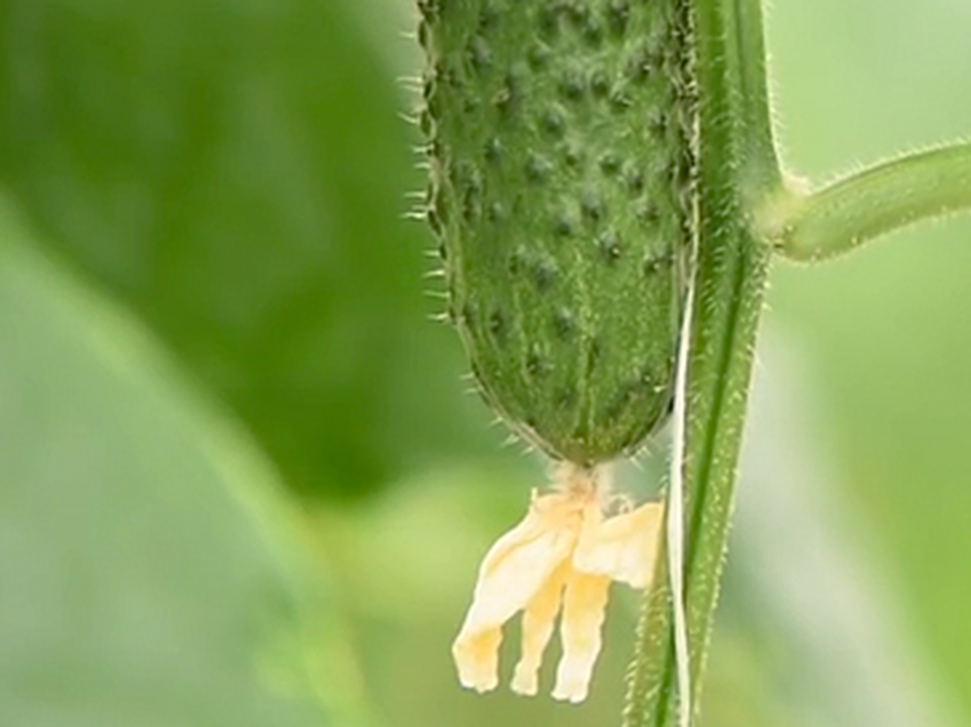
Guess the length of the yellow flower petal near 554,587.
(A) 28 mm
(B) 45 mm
A

